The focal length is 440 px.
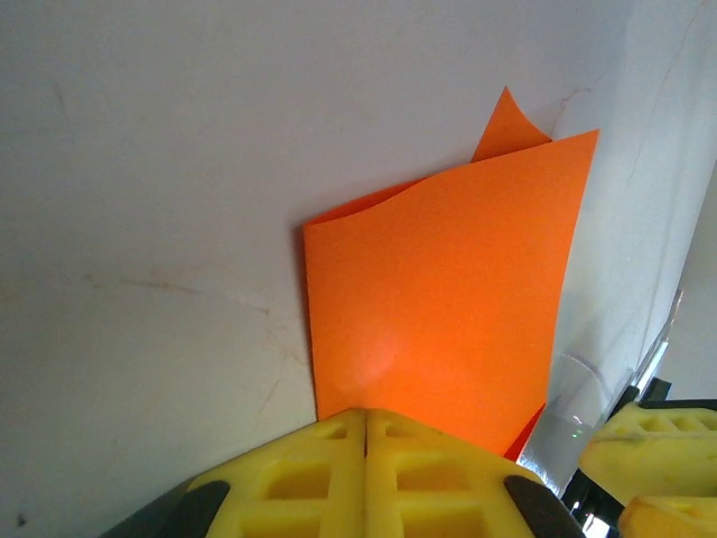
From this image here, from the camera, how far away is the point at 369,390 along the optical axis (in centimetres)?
9.0

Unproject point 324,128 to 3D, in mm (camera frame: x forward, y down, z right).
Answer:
(64, -20, -5)

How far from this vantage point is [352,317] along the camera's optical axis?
0.260 ft

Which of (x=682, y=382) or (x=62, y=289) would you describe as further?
(x=682, y=382)

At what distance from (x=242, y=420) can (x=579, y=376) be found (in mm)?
225

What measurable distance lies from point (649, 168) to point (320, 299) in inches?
8.90

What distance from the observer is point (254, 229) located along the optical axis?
0.060m

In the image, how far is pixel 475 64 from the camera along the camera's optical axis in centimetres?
8.7

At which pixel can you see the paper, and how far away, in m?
(448, 304), 0.102 m

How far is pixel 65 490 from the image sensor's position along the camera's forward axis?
0.051 metres

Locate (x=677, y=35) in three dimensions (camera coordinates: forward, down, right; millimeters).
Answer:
(193, -103, 141)

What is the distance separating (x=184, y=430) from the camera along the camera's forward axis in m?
0.061

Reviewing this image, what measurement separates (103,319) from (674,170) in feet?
1.096

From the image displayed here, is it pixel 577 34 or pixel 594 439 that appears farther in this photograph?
pixel 594 439

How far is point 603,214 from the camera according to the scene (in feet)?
0.606

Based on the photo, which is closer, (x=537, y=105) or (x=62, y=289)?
(x=62, y=289)

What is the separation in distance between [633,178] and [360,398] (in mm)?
190

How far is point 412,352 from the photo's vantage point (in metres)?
0.097
